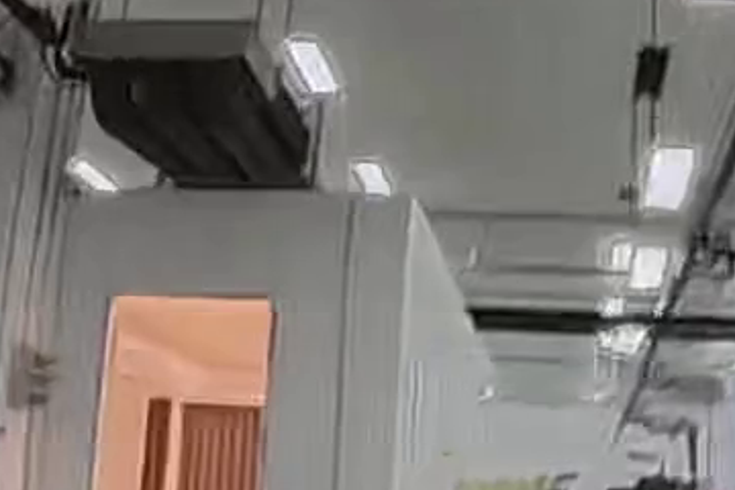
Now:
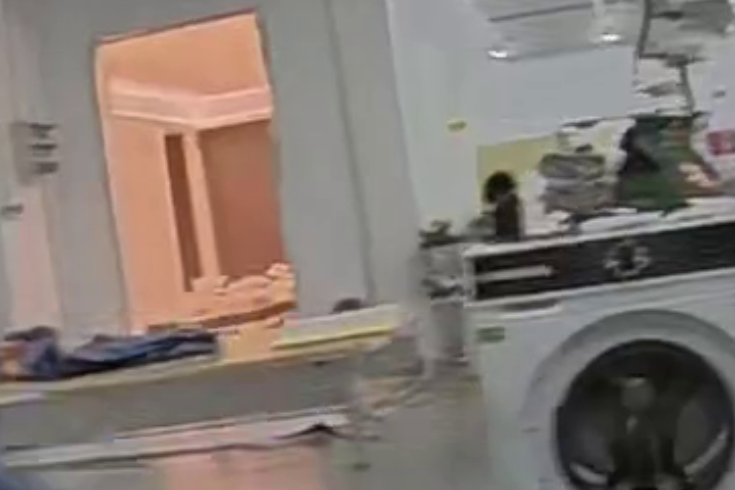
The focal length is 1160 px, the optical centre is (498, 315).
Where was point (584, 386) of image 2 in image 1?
out of view
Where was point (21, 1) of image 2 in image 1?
[51, 232]
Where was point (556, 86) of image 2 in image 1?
[539, 435]
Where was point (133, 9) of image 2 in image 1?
[155, 268]
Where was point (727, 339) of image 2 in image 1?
out of view
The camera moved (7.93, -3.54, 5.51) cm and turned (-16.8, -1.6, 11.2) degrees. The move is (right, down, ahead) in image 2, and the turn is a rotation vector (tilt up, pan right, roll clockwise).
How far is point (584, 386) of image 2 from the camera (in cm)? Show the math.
In image 1: out of view, so can't triangulate
Estimated depth ~ 212.3 cm
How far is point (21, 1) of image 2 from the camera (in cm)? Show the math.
In image 1: (51, 232)
Lens distortion: too large to triangulate
Estimated depth ~ 671.1 cm
